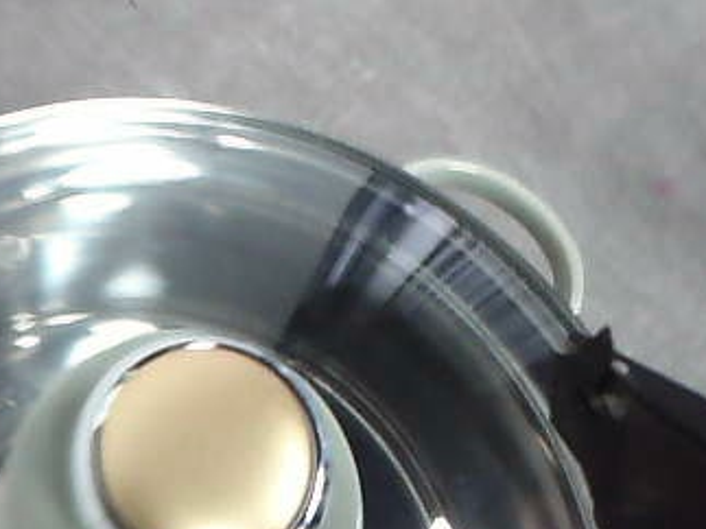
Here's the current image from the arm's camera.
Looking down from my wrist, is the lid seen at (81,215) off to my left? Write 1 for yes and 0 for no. 1
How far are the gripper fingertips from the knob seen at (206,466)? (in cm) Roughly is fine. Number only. 6
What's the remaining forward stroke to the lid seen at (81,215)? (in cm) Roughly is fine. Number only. 16
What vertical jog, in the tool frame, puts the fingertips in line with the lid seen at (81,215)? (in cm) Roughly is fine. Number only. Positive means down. 5
